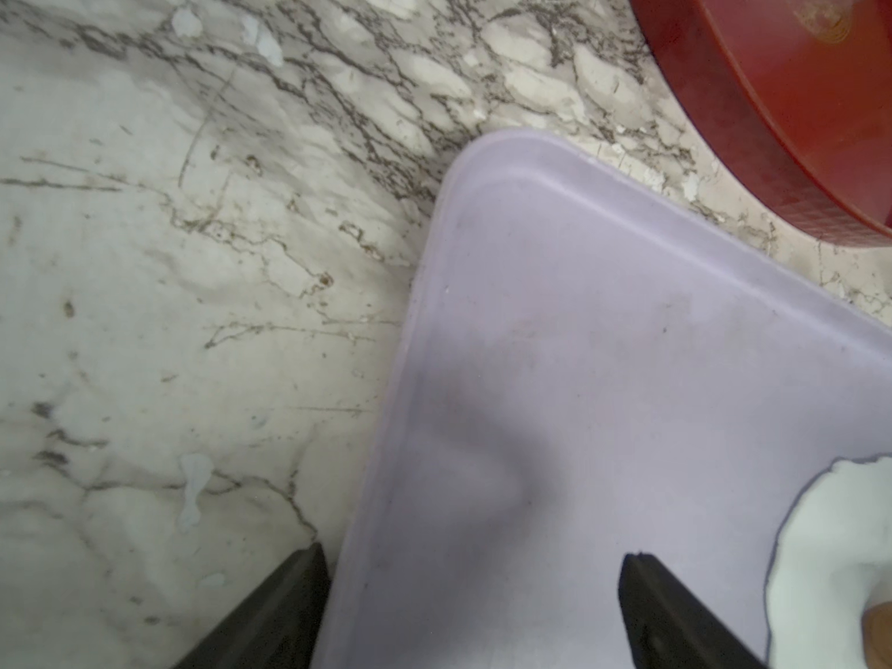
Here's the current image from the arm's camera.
Q1. Suppose two copies of the dough near column 875, row 540 slid sideways at the same speed in opposite directions. Which way, right or left, is the one that exits the photo first going?
[A] left
[B] right
A1. B

Q2. Hit the round glossy red tray near column 848, row 103 sideways toward the nearest side edge of the frame. Which way is that, right or left?
[A] right
[B] left
A2. A

